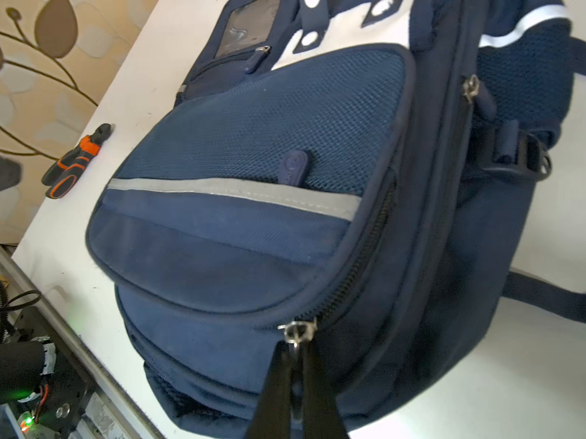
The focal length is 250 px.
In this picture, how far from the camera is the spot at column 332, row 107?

Depth: 0.116 metres.

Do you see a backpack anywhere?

yes

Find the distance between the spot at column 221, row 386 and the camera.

The camera is 0.116 metres from the spot at column 221, row 386.

